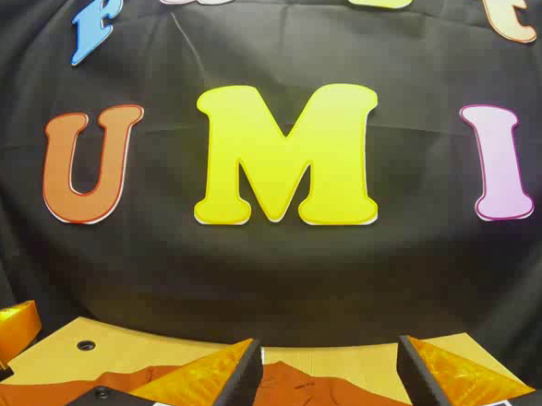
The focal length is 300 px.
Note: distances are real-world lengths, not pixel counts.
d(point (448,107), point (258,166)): 44.3 centimetres
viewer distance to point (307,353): 58.9 centimetres
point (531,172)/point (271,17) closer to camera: point (531,172)
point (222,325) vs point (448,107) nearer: point (448,107)
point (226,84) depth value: 58.5 centimetres
